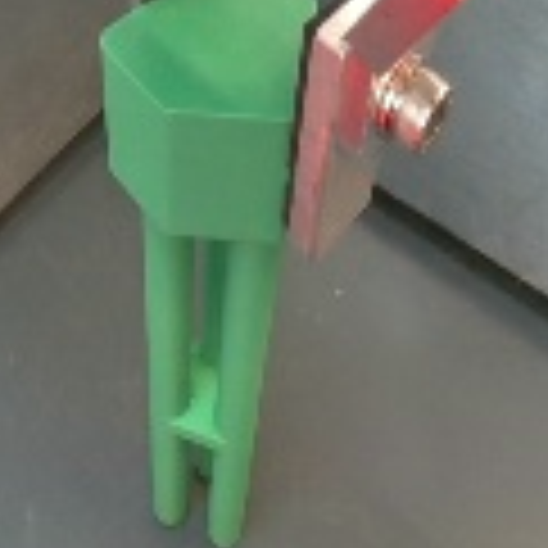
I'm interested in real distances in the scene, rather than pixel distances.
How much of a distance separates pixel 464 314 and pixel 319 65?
201mm

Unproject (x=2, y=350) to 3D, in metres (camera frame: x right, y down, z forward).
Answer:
(-0.109, 0.023, 0.274)

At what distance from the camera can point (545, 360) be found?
28.9 cm

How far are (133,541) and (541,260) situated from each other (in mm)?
178

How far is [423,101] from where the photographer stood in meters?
0.111

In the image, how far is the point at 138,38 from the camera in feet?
0.453

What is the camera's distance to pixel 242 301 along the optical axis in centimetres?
17.2

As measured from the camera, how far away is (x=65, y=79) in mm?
323

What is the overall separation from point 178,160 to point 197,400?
9.6 centimetres

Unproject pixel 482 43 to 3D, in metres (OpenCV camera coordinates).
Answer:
(0.085, -0.072, 0.302)

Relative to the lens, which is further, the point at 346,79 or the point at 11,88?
the point at 11,88

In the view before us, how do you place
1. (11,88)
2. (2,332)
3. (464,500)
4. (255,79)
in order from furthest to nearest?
(11,88) > (2,332) > (464,500) > (255,79)

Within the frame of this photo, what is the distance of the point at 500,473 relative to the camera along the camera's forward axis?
263mm

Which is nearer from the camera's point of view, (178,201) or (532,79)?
(178,201)

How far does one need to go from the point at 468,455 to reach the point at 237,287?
133 mm

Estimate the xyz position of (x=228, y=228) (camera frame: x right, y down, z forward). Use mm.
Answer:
(-9, -7, 143)

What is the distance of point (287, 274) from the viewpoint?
303 millimetres

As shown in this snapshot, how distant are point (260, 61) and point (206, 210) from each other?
0.024m

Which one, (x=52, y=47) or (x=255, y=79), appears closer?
(x=255, y=79)

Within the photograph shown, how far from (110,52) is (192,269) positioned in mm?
54

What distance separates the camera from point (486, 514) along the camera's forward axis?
0.836ft

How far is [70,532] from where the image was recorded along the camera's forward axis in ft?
0.786

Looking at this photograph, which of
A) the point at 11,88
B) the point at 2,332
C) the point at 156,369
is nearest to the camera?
the point at 156,369
